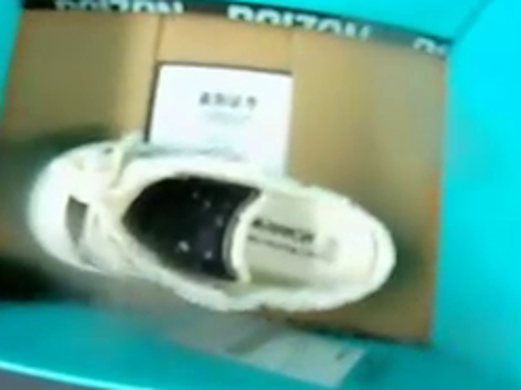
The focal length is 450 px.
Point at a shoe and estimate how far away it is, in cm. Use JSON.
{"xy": [233, 235], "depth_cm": 28.2}
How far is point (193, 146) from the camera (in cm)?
34.6
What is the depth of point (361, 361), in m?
0.268
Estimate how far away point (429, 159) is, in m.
0.343
